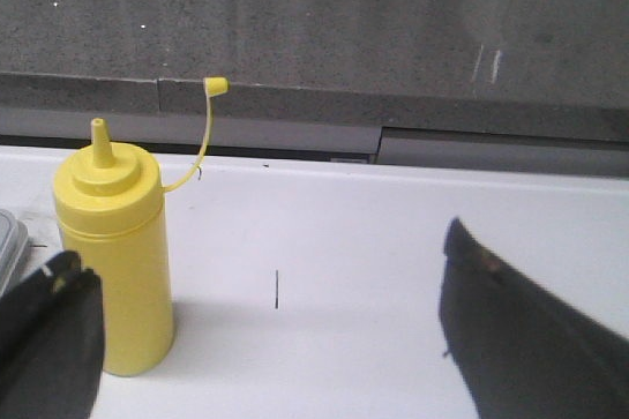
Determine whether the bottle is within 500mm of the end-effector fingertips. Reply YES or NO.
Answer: YES
